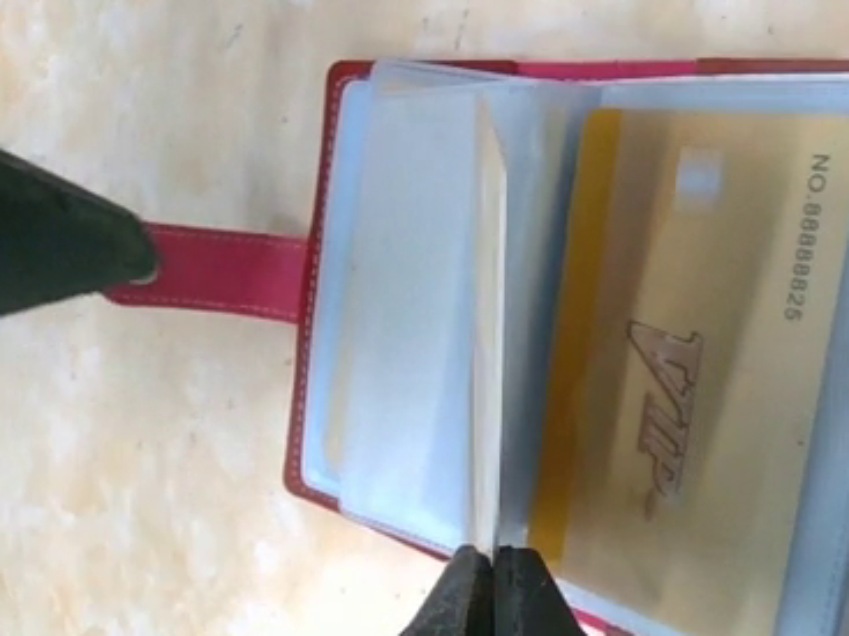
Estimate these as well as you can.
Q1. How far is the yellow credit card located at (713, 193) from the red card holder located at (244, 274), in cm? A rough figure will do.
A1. 13

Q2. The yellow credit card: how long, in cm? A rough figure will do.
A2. 8

